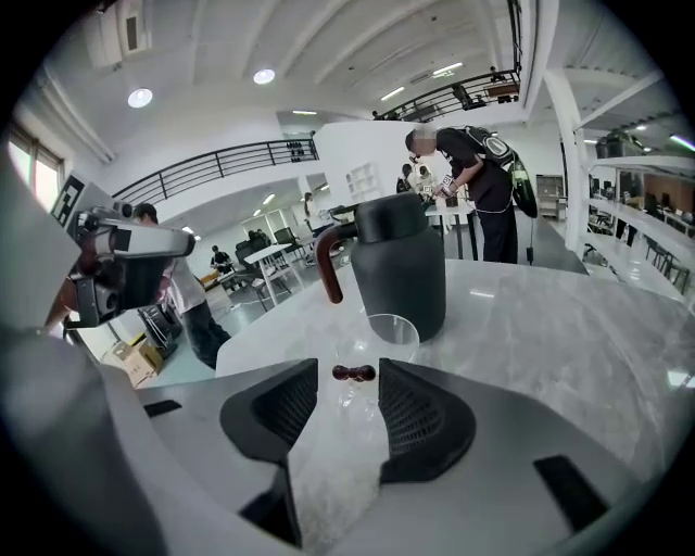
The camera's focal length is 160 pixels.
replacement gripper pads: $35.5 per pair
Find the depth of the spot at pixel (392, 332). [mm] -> 180
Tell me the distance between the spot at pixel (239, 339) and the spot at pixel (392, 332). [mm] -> 444
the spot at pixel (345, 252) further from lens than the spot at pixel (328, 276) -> yes
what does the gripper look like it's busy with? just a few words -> picking up a small dark red-brown item
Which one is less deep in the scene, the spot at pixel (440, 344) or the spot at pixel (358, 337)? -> spot at pixel (358, 337)
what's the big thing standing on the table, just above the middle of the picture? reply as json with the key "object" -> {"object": "black jug with a brown handle"}
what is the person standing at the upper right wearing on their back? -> a backpack
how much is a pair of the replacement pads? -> $35.5
